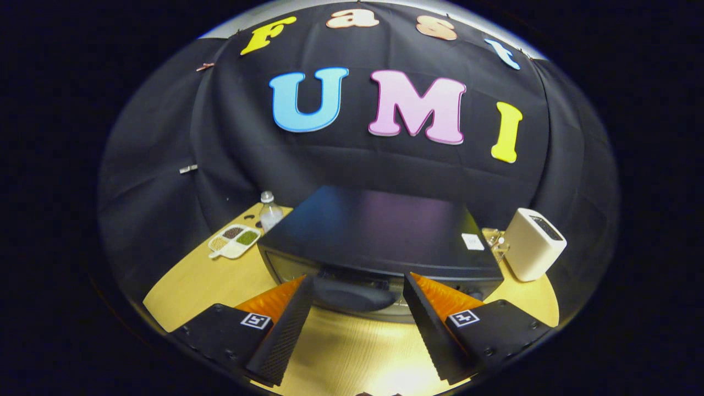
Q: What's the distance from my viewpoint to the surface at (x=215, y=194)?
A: 28.0 in
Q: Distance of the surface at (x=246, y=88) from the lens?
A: 20.1 in
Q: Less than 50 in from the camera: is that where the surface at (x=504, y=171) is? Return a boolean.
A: true
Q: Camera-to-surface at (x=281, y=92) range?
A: 21.5 in
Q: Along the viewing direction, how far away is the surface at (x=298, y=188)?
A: 28.8 in
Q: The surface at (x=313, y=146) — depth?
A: 25.8 in
